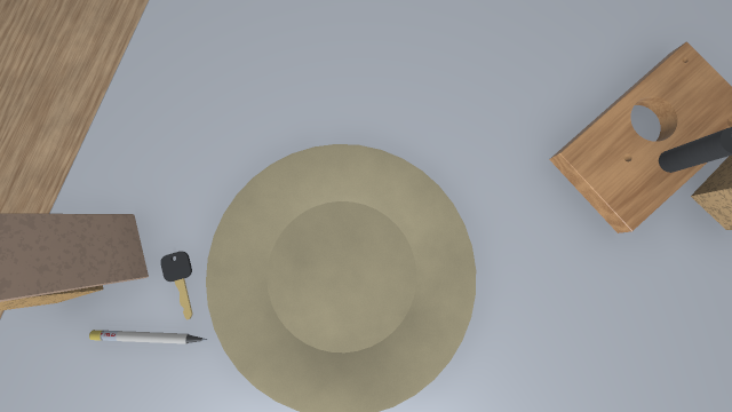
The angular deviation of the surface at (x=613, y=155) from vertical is 90 deg.
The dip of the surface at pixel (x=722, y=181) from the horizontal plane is 90 deg.
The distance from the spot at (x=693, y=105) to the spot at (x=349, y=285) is 30 centimeters.
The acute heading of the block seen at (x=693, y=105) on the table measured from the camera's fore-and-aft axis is 49 deg.
